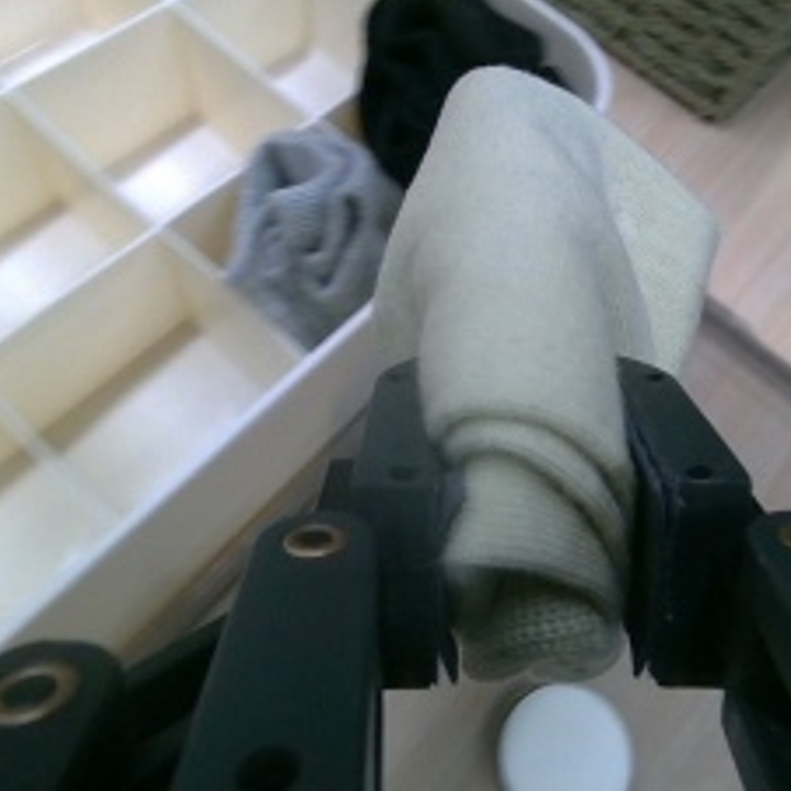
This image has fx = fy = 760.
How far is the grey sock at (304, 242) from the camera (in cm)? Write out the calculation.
Physical size ≈ 4.9 cm
Edge pixels: (279, 322), (338, 139)
Size in pixels = √((338 − 279)² + (322 − 139)²) = 192 px
Depth = focal length × physical size ÷ size in pixels = 760 × 4.9 ÷ 192 = 19.4 cm
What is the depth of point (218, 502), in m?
0.178
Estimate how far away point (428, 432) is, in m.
0.086
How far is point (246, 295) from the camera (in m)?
0.188
